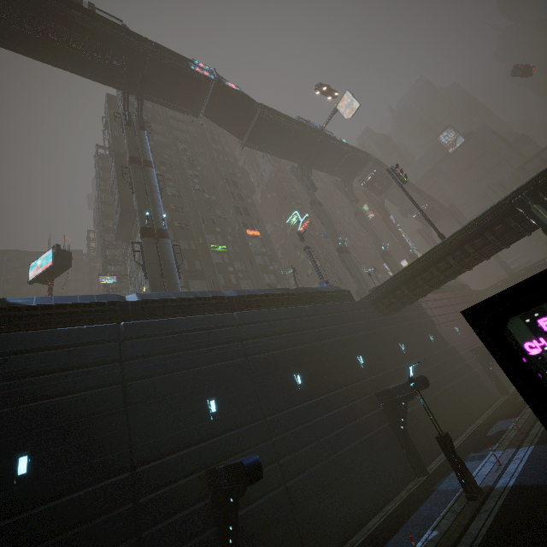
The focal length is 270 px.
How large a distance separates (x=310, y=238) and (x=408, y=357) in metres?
25.8

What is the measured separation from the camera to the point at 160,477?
10.3 metres

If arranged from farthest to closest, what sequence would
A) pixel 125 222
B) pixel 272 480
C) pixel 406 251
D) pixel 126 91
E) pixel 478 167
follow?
1. pixel 478 167
2. pixel 406 251
3. pixel 125 222
4. pixel 126 91
5. pixel 272 480

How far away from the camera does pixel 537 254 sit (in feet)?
196

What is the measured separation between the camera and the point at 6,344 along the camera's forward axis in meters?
10.2

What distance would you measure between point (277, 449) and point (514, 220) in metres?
19.2

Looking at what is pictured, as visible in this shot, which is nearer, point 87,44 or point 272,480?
point 272,480

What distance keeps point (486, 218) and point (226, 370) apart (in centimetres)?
1887

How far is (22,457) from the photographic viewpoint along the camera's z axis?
887 cm

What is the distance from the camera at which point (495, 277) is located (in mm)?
66625

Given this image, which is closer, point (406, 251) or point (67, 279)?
point (406, 251)

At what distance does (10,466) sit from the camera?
8750mm

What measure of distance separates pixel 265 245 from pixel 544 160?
180 feet

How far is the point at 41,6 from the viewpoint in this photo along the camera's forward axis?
23031 mm

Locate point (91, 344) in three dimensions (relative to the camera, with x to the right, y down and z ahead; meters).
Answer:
(-7.84, 3.03, 11.76)

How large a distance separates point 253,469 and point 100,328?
873 cm

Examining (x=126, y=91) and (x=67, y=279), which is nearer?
(x=126, y=91)

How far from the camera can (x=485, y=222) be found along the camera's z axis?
58.5ft

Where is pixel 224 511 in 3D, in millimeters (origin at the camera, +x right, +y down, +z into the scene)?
(-1770, 8574, 9852)

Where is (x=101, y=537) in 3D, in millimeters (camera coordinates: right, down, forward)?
(-5495, 8413, 8727)

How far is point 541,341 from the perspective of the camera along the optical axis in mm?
3756

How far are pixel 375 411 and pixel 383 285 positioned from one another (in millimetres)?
10163

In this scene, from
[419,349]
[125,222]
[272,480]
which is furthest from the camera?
[125,222]
